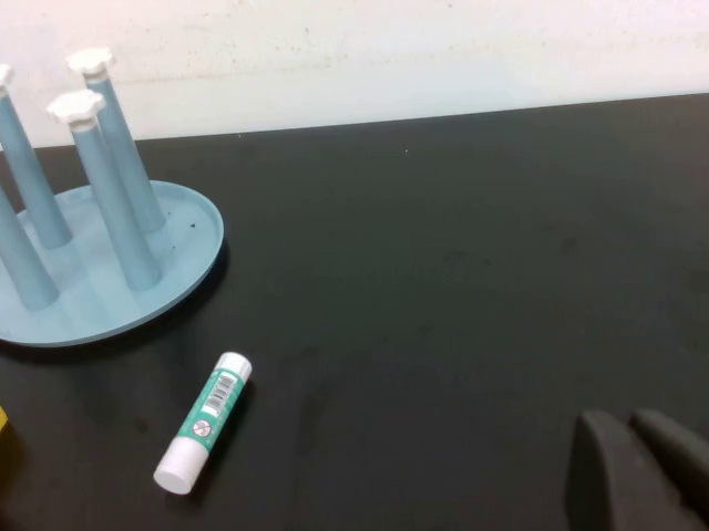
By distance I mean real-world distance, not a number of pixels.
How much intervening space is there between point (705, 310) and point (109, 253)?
37.0 cm

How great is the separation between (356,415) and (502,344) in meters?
0.093

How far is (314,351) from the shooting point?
14.93 inches

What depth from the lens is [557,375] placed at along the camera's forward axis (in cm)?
35.4

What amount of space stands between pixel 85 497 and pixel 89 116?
19.5cm

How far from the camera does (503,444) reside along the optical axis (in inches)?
12.79

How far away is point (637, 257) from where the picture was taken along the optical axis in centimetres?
41.9

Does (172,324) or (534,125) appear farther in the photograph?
(534,125)

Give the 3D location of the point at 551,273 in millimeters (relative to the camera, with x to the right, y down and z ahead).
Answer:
(127, 0, 413)

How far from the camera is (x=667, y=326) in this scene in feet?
1.228

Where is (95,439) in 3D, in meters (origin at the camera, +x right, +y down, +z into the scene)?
(-0.128, 0.085, 0.345)

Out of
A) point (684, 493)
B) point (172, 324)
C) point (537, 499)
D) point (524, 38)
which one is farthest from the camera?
point (524, 38)

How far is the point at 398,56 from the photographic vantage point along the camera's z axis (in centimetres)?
55.4

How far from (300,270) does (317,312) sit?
0.042 metres

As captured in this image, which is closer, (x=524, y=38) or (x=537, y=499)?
(x=537, y=499)

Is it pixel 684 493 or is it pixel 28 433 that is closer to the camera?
pixel 684 493

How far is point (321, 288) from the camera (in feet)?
1.374

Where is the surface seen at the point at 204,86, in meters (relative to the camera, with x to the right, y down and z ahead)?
(-0.118, -0.157, 0.564)

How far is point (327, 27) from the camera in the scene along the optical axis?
0.535 m

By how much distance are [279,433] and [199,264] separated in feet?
0.468

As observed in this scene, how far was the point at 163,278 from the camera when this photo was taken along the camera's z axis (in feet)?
1.412

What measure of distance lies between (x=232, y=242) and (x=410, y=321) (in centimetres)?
14.5

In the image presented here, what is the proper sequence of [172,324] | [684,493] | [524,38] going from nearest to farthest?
1. [684,493]
2. [172,324]
3. [524,38]
